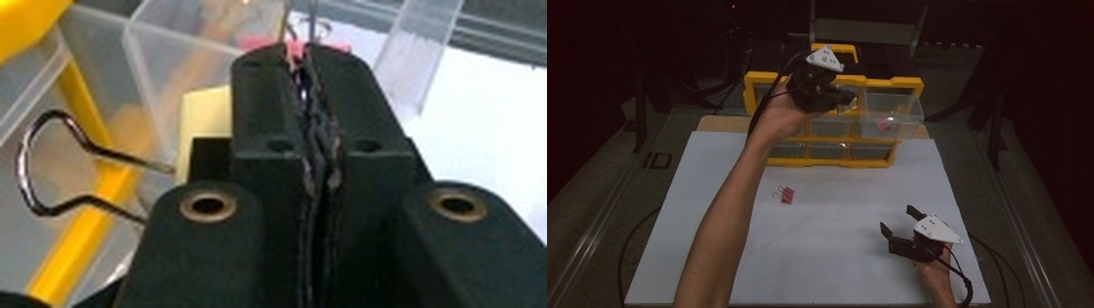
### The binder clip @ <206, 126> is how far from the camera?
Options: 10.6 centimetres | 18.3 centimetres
10.6 centimetres

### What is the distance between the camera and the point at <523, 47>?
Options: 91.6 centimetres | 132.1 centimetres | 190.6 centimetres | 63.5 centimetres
132.1 centimetres

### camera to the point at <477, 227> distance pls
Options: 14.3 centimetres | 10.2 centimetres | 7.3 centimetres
7.3 centimetres

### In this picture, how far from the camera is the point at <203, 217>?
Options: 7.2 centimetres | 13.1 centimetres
7.2 centimetres

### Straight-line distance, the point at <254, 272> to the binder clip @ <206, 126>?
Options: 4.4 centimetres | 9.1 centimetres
4.4 centimetres

